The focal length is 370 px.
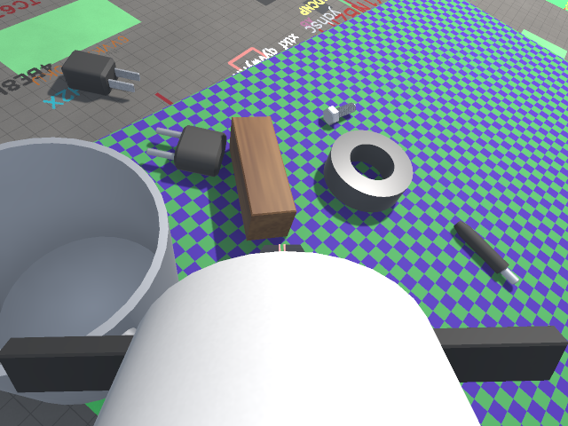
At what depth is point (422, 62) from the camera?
0.363 m

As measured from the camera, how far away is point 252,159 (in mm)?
219

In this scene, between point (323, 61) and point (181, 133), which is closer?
point (181, 133)

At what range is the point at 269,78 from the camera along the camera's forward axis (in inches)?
12.15

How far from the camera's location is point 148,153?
0.233 metres

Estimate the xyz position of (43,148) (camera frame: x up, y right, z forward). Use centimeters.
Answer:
(2.5, -9.3, 14.2)

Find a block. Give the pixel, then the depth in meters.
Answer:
(260, 178), 0.212 meters

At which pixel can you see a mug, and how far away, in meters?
(77, 246), 0.199 meters

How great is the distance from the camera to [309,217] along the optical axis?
0.241m

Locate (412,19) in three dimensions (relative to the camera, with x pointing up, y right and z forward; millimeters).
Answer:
(215, 142, 406)

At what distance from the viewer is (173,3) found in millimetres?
345

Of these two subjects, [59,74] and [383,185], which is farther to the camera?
[59,74]

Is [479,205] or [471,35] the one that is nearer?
[479,205]

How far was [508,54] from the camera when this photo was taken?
402 millimetres

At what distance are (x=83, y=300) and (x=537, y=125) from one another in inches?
15.45

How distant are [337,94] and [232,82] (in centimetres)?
9.0

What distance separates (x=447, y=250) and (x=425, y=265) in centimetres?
2.3

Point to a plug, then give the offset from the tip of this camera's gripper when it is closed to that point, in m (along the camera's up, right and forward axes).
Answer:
(194, 150), offset (0.052, -0.055, 0.099)

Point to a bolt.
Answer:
(336,114)

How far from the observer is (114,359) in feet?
0.274

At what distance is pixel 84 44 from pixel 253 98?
0.142m
